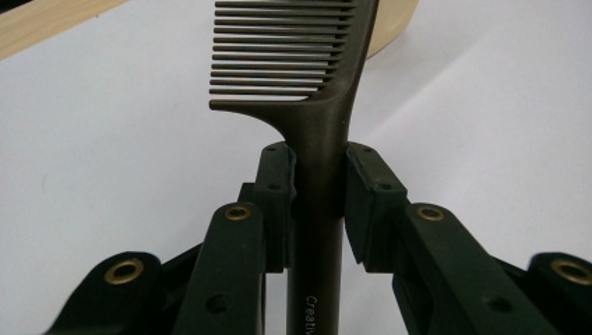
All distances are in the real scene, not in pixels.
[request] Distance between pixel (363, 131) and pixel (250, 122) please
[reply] 8.0 centimeters
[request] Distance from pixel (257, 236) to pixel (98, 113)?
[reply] 21.1 centimeters
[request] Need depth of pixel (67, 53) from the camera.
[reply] 24.9 centimeters
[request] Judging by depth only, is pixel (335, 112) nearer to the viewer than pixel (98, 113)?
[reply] yes
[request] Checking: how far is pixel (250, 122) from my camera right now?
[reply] 21.4 centimeters
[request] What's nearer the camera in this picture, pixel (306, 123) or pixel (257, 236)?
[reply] pixel (257, 236)
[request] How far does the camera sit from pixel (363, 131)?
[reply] 21.2 centimeters
